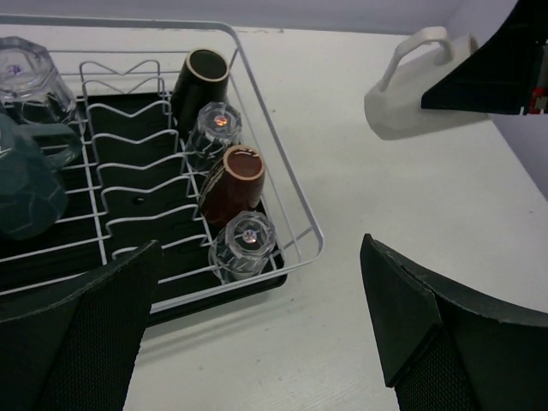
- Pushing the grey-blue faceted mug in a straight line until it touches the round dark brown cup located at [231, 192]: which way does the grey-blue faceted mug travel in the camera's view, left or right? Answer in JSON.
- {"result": "right"}
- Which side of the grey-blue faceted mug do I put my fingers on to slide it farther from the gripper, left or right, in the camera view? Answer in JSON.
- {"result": "right"}
